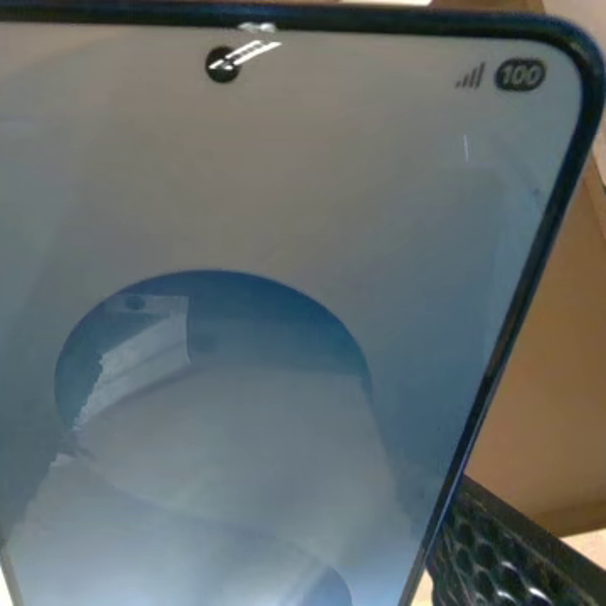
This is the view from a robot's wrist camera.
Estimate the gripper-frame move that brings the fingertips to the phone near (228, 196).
right: 0.2 centimetres, up: 5.6 centimetres and back: 1.0 centimetres
